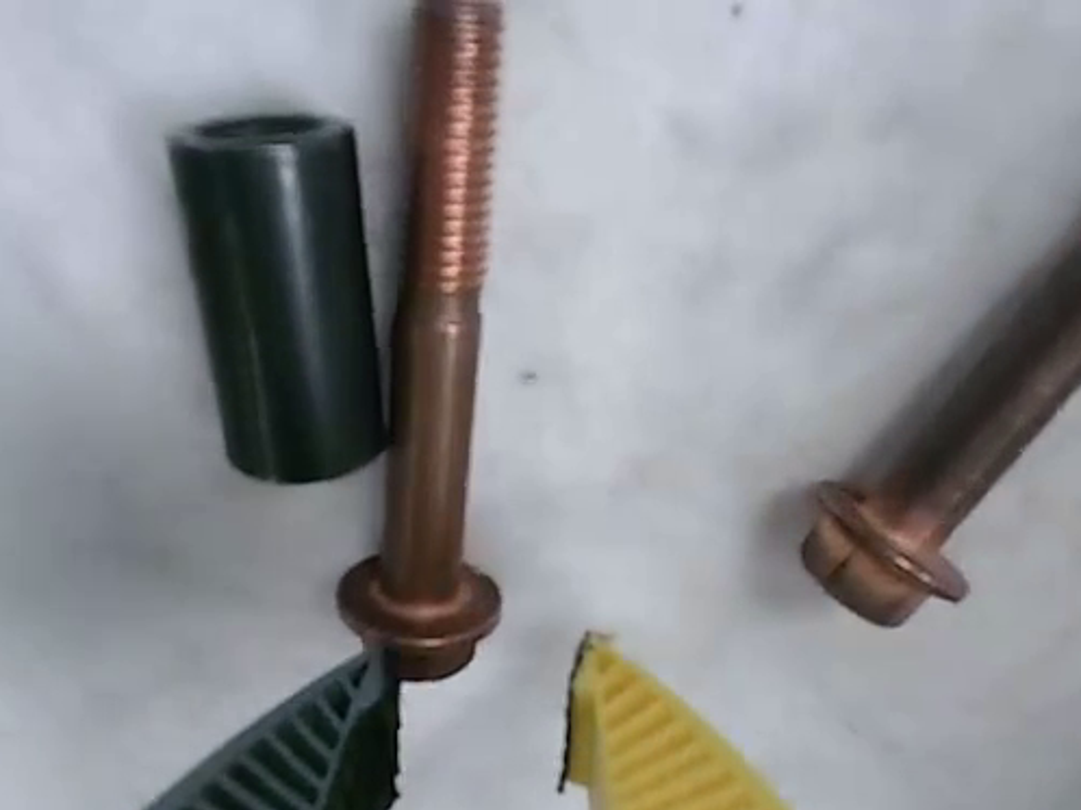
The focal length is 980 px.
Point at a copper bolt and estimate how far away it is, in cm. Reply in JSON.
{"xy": [415, 598], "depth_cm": 11.5}
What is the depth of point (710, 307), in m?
0.110
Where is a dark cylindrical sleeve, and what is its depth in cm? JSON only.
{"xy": [272, 183], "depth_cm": 8.9}
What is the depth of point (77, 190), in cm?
10.4
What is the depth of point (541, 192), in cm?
10.4
